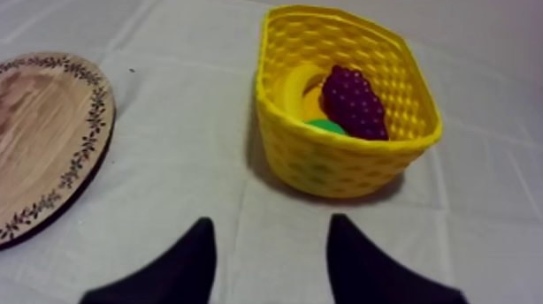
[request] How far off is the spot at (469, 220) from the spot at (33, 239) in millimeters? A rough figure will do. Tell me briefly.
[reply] ~466 mm
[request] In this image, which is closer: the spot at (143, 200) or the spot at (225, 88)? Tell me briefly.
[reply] The spot at (143, 200).
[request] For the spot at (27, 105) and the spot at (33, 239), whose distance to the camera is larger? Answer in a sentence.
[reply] The spot at (27, 105) lies farther out.
